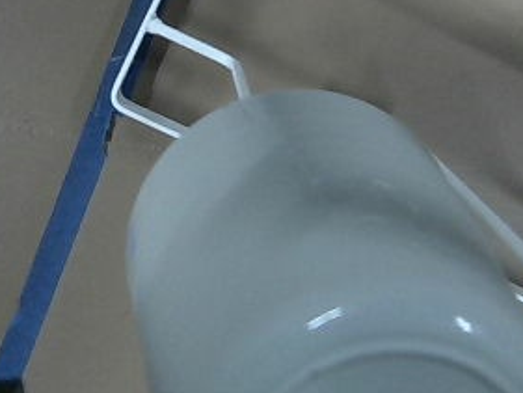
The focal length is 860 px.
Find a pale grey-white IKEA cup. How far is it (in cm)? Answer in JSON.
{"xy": [352, 375], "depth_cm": 11.1}
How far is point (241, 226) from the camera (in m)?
0.13
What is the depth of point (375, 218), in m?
0.13
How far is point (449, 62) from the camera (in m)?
0.26
